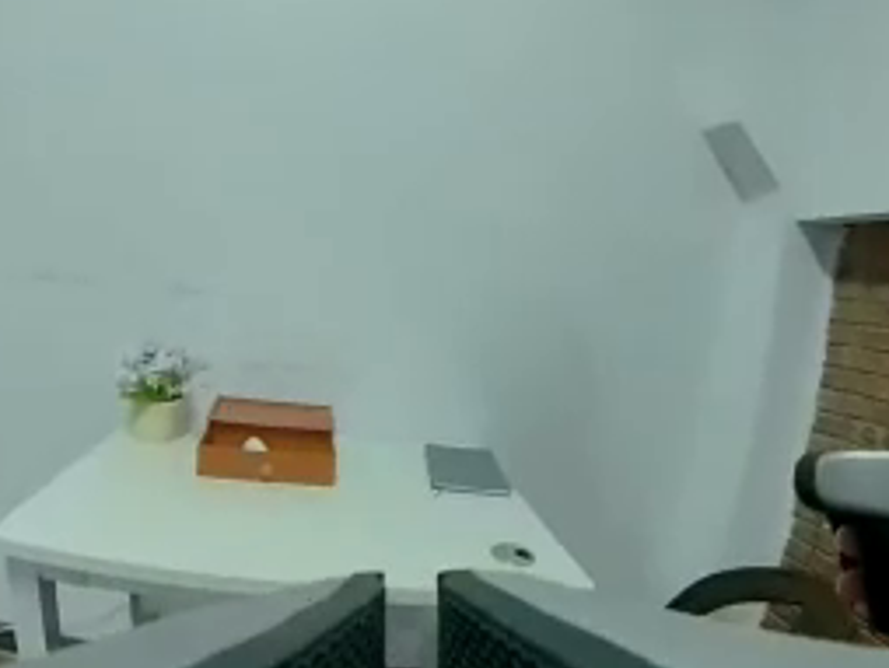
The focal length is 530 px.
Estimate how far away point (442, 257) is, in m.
1.219
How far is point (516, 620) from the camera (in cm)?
8.5
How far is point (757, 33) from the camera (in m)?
1.243
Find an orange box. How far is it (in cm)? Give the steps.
Pixel: (250, 442)
Edge pixels: (206, 435), (335, 448)
Span in pixels = √((335 - 206)² + (448 - 435)²) = 130 px
Actual span ≈ 25.6 cm
Distance = focal length × actual span / span in pixels = 530 × 25.6 / 130 = 104.4 cm
